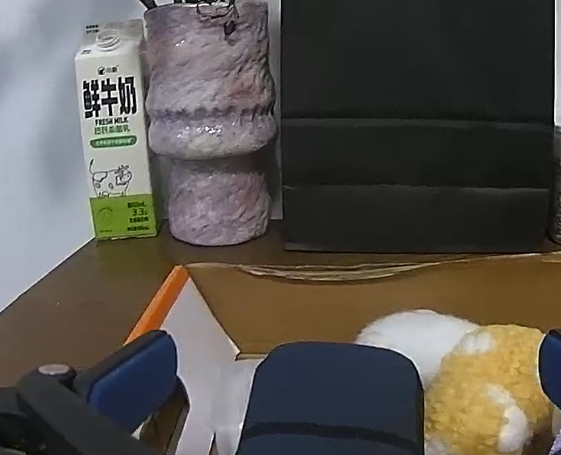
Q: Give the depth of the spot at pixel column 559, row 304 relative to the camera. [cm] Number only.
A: 33.7
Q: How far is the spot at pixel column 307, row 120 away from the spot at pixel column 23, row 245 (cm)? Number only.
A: 49.8
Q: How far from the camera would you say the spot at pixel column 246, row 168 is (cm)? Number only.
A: 57.1
